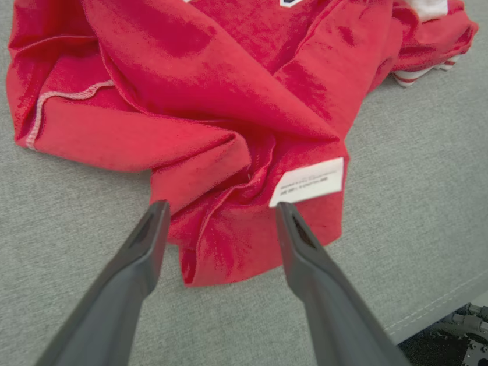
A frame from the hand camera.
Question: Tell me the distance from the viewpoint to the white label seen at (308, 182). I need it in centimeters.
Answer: 13.0cm

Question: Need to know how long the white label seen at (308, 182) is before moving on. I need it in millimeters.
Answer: 31mm

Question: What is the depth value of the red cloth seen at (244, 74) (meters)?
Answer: 0.132m

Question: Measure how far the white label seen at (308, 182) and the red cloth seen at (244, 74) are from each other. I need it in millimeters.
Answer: 59mm

